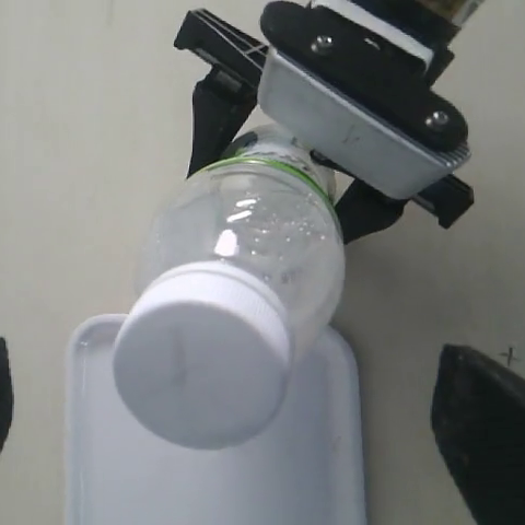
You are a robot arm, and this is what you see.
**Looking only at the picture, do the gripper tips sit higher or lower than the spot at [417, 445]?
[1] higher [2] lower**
1

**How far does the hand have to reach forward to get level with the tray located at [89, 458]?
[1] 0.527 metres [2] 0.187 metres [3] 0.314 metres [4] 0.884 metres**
2

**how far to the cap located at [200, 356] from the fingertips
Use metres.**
0.013 metres.

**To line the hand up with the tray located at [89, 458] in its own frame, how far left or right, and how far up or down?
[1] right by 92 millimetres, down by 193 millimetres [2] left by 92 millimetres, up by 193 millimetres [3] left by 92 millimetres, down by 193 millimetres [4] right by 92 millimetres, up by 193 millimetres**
3

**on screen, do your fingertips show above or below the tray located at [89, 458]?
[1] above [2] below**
1

